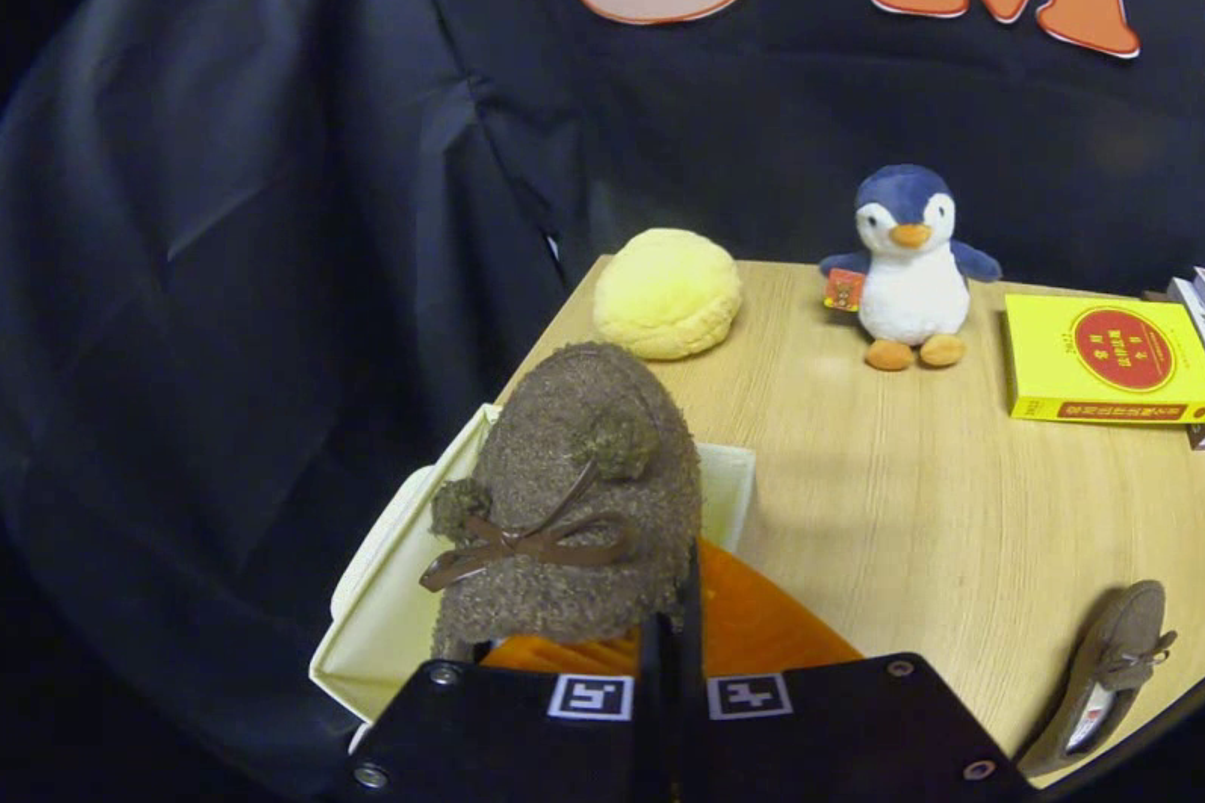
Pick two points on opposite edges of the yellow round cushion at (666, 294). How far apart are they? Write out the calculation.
Real span: about 15.3 cm
Edge pixels: (594, 294), (740, 294)
Span in the image = 740 - 594 = 146 px
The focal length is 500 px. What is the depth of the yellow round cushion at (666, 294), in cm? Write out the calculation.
Depth = focal length * real span / span in the image = 500 * 15.3 / 146 = 52.4 cm
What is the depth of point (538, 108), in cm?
76.1
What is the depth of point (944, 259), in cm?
43.7
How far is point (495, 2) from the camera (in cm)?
59.4
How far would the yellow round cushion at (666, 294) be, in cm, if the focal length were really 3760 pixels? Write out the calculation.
Depth = focal length * real span / span in the image = 3760 * 15.3 / 146 = 394.0 cm
